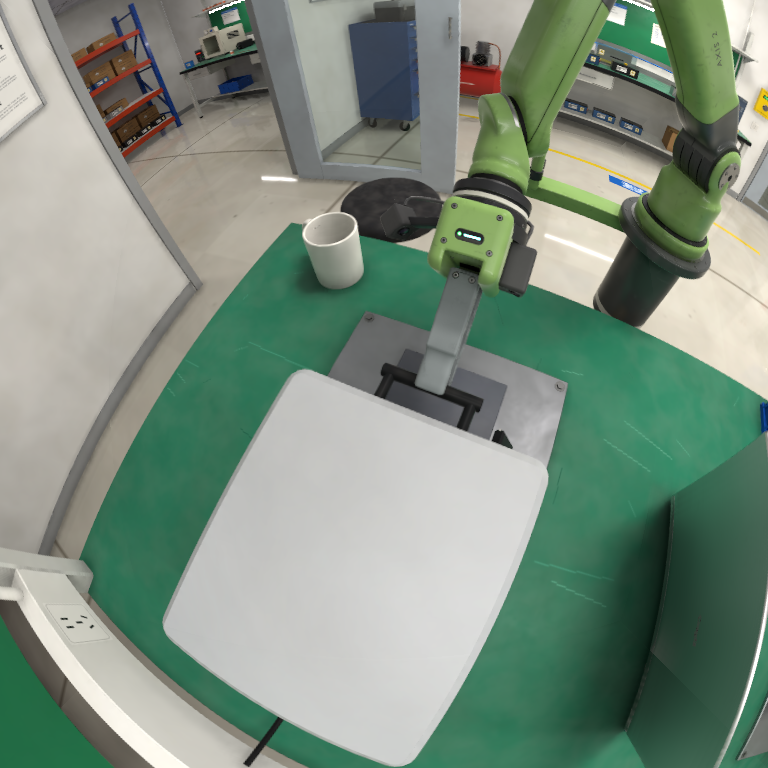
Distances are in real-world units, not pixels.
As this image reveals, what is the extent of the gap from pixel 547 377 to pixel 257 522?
378 mm

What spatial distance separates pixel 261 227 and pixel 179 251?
575mm

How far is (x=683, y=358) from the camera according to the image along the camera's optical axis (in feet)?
1.40

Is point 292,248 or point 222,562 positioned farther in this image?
point 292,248

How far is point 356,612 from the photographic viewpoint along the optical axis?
19.3 centimetres

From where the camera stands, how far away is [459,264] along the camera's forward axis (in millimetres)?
245

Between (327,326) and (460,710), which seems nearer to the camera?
(460,710)

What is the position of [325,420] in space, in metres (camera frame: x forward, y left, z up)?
(0.255, 0.043, -0.027)

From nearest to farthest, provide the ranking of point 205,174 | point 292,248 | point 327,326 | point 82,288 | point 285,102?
point 327,326
point 292,248
point 82,288
point 285,102
point 205,174

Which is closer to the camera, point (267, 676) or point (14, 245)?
point (267, 676)

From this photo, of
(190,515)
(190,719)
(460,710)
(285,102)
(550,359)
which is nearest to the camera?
(190,719)

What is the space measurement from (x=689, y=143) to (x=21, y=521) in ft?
7.78

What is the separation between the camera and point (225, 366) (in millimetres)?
483

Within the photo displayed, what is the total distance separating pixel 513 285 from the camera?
0.23 metres

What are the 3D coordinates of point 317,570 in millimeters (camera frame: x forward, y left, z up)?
(208, 44, -124)

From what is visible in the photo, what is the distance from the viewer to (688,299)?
1.43 metres

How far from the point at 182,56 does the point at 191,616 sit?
6591 millimetres

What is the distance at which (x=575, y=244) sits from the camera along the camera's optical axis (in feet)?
5.34

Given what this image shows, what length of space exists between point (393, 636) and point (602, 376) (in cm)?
42.4

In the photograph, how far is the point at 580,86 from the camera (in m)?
2.12

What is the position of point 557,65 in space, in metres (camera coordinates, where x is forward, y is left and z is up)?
(0.149, -0.121, 0.221)

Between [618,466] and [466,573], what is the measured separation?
0.30 metres

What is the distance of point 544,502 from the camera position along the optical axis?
1.195ft
